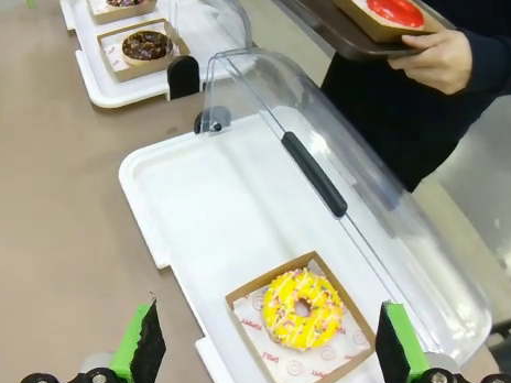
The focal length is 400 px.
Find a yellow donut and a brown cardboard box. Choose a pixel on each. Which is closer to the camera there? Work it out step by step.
Yellow donut: at (296, 331), depth ≈ 42.5 cm
Brown cardboard box: at (301, 262), depth ≈ 47.5 cm
Comparison: 42.5 < 47.5
Closer: yellow donut
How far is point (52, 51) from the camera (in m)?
0.686
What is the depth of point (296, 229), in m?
0.529
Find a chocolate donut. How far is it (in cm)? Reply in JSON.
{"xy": [147, 45], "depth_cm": 66.9}
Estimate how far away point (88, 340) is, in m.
0.417
